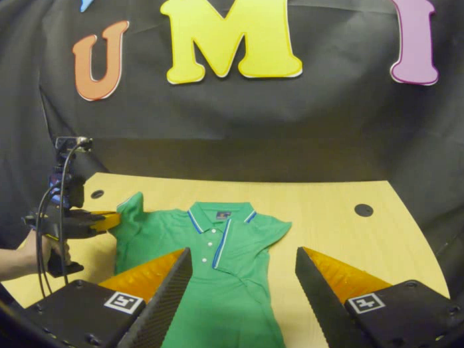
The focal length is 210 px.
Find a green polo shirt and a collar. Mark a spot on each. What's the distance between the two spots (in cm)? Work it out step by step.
Green polo shirt: pixel (227, 304), depth ≈ 28.8 cm
Collar: pixel (204, 211), depth ≈ 53.0 cm
Offset across the image ≈ 15.4 cm
Depth offset = 53.0 - 28.8 = 24.2 cm
Distance = √(offset across the image² + depth offset²) = √(15.4² + 24.2²) = 28.7 cm
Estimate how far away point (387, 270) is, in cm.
30.4
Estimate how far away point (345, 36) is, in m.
0.363
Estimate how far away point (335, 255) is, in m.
0.375
